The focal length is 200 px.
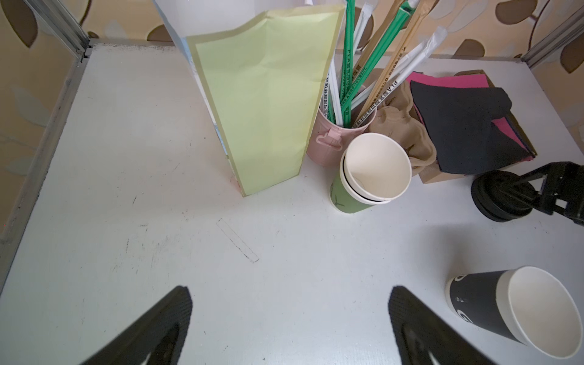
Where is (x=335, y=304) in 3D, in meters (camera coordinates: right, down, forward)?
(0.067, 0.176, 0.315)

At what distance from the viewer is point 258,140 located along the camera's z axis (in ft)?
0.74

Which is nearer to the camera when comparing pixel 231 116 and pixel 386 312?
pixel 231 116

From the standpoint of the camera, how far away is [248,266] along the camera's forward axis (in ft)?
1.05

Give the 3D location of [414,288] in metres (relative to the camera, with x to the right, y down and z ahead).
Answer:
(0.201, 0.162, 0.334)

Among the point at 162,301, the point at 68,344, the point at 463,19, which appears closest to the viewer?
the point at 162,301

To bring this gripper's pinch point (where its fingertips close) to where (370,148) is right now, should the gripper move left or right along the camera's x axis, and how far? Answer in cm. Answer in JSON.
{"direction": "right", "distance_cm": 11.0}

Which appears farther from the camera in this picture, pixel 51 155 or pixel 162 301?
pixel 51 155

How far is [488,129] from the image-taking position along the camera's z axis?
358 mm

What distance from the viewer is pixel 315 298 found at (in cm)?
31.5

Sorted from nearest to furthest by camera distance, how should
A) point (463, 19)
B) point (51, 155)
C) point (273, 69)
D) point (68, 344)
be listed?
point (273, 69), point (68, 344), point (51, 155), point (463, 19)

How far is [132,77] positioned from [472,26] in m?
0.81

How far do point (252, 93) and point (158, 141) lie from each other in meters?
0.30

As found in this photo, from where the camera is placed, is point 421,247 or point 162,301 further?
point 421,247

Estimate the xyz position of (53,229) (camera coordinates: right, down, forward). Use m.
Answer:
(-0.365, 0.067, 0.312)

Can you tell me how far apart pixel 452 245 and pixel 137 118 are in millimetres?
627

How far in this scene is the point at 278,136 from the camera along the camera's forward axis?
0.24 m

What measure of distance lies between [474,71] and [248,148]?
1.768 feet

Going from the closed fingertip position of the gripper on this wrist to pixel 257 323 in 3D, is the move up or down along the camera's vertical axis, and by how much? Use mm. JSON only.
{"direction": "down", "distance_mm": 141}

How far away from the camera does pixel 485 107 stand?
382 mm

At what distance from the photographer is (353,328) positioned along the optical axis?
30.6 centimetres

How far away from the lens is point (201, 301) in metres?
0.30

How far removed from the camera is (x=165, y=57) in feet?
1.49

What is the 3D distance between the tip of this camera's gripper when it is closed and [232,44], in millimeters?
141

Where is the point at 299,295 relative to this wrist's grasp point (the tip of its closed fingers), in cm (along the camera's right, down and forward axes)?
(1.3, 11.2, 22.0)

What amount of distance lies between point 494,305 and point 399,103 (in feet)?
1.07

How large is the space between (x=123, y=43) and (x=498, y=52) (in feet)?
3.23
